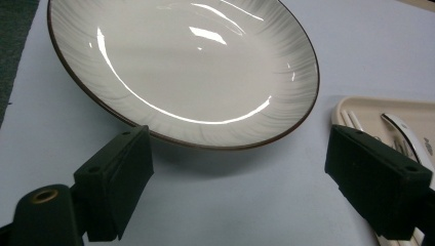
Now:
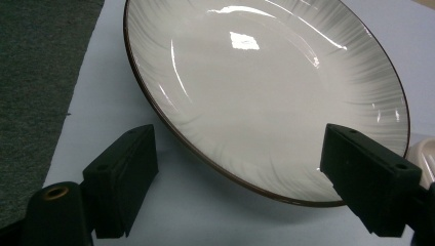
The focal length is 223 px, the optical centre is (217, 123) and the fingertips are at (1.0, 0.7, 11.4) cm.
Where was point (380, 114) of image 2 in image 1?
[299, 78]
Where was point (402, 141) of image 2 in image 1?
[312, 97]
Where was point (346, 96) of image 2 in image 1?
[274, 68]
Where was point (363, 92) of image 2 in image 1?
[287, 63]
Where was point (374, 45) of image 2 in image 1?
[293, 21]
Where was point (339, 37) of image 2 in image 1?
[265, 17]
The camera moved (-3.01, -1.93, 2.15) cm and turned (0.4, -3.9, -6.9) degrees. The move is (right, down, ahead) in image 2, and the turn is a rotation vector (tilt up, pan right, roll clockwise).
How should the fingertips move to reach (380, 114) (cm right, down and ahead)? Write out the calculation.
Same point in image 1: (299, 78)
Lens distortion: small
With the camera's turn undone = (299, 78) rotated by (-0.4, 3.9, 6.9) degrees = (321, 90)
Shift in x = 321 - 380 = -59 px
Pixels from centre = 321 - 217 = 104 px
Depth = (focal length * move right - pixels from centre * move ahead) / shift = (223 * (-3.01) - 104 * 2.15) / (-59) = (-671.23 - 223.6) / (-59) = -894.83 / (-59) = 15.2 cm
Right of the camera = (x - centre x) * depth / focal length = (380 - 217) * 15.2 / 223 = 11.1 cm
Down from the camera = (y - centre y) * depth / focal length = (114 - 123) * 15.2 / 223 = -0.6 cm
Offset = (right, down, depth) - fingertips = (11.1, -0.6, 15.2) - (1.0, 0.7, 11.4) = (10.1, -1.3, 3.8) cm
Between the fingers? no
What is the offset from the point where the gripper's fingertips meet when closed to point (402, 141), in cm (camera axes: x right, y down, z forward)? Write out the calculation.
Same point in image 1: (312, 97)
Lens distortion: small
With the camera's turn undone = (312, 97) rotated by (-0.4, 3.9, 6.9) degrees = (333, 111)
Shift in x = 333 - 402 = -69 px
Pixels from centre = 333 - 217 = 116 px
Depth = (focal length * move right - pixels from centre * move ahead) / shift = (223 * (-3.01) - 116 * 2.15) / (-69) = (-671.23 - 249.4) / (-69) = -920.63 / (-69) = 13.3 cm
Right of the camera: about 11.2 cm
Down from the camera: about 1.1 cm
Offset = (right, down, depth) - fingertips = (11.2, 1.1, 13.3) - (1.0, 0.7, 11.4) = (10.2, 0.4, 1.9) cm
Between the fingers? no
